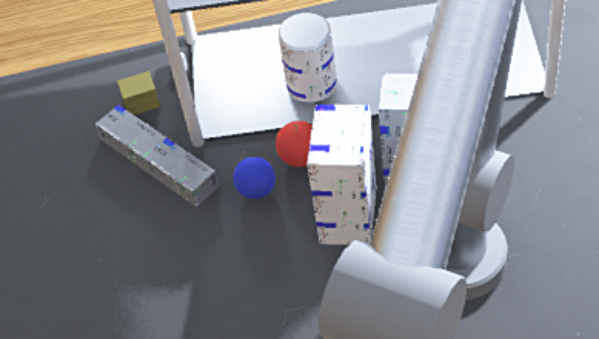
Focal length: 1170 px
**Question:** Quick one: depth of the spot at 133,93? (in meters)
**Answer:** about 1.69 meters

**Question:** What distance is the ball at pixel 254,177 from the camera at? (in meters)
**Answer:** about 1.55 meters

**Question:** Which lies at a shorter distance from the camera: the box at pixel 342,173 or the spot at 91,114?
**Answer:** the box at pixel 342,173

**Question:** Using depth, how far is the can at pixel 307,57 from the ball at pixel 254,177? (in meters)
**Answer:** about 0.19 meters

**Question:** I need the actual distance from the box at pixel 342,173 to the block at pixel 139,93, not the on-screen one. (in meters)
**Answer:** about 0.41 meters

**Question:** Estimate the distance between the camera and the block at pixel 139,93. (in meters)
**Answer:** about 1.68 meters

**Question:** What depth would a depth sensor at the camera report for the can at pixel 307,57? (in meters)
**Answer:** about 1.61 meters

**Question:** The spot at 470,270 is how far from the camera? (in meters)
**Answer:** about 1.44 meters

